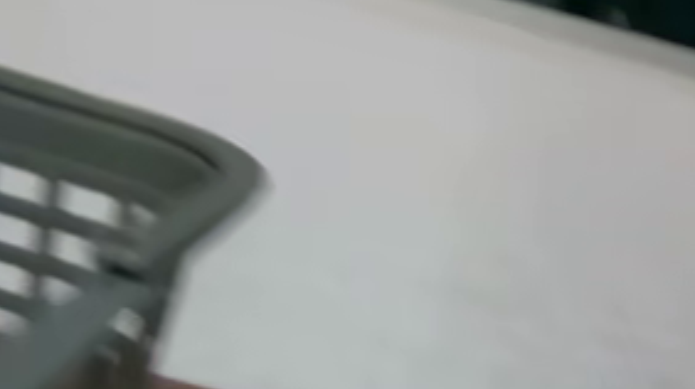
Operator: Looking at this photo, what's the depth of point x=664, y=94, in millimeters?
Robot: 605 millimetres.
Operator: Find the distance between point x=516, y=262 and point x=97, y=114. Measure in millimeters.
Robot: 388 millimetres.
Operator: how far away is point x=545, y=198 from the camera in this shot
Measure in millimeters.
Robot: 629 millimetres.
Operator: Would you say point x=614, y=311 lies more than 300 millimetres from where the camera is?
Robot: Yes.
Operator: Tell me whether point x=97, y=114 is closer to the camera than point x=528, y=318.
Robot: Yes.
Operator: camera to point x=282, y=210 distance pls
Measure in millimeters.
Robot: 645 millimetres.
Operator: Based on this photo, what's the distance between point x=664, y=94 and point x=545, y=198, in millimeters?
Robot: 115 millimetres.
